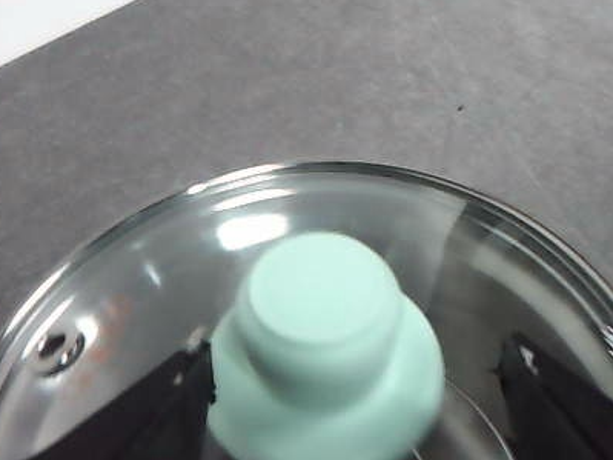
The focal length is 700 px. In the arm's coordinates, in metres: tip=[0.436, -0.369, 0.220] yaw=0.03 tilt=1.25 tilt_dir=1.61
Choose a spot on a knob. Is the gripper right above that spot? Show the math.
Knob: pixel (321, 353)
Spot straight below the gripper: (364, 385)
Error right in the image ≈ -0.007 m
Error up in the image ≈ 0.002 m
Image right, in the arm's axes = (cos(yaw), sin(yaw)) = (cos(0.03), sin(0.03)) = (1.000, 0.030)
Image up, in the arm's axes = (-sin(yaw), cos(yaw)) = (-0.030, 1.000)
Move = error right × image right + error up × image up = -0.007 × (1.000, 0.030) + 0.002 × (-0.030, 1.000) = (-0.007, 0.002) m
Target = tip + move = (0.436, -0.369) + (-0.007, 0.002) = (0.429, -0.367) m
Distance to move = √((-0.007)² + 0.002²) = 0.007 m
Lined up (within 0.02 m)? 0.007 < 0.02, so yes
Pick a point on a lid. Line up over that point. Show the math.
Lid: pixel (162, 283)
Spot straight below the gripper: (364, 385)
Error right in the image ≈ -0.058 m
Error up in the image ≈ 0.061 m
Image right, in the arm's axes = (cos(yaw), sin(yaw)) = (cos(0.03), sin(0.03)) = (1.000, 0.030)
Image up, in the arm's axes = (-sin(yaw), cos(yaw)) = (-0.030, 1.000)
Move = error right × image right + error up × image up = -0.058 × (1.000, 0.030) + 0.061 × (-0.030, 1.000) = (-0.060, 0.059) m
Target = tip + move = (0.436, -0.369) + (-0.060, 0.059) = (0.376, -0.310) m
Distance to move = √((-0.060)² + 0.059²) = 0.084 m
Lined up before moving (within 0.02 m)? 0.084 ≥ 0.02, so no
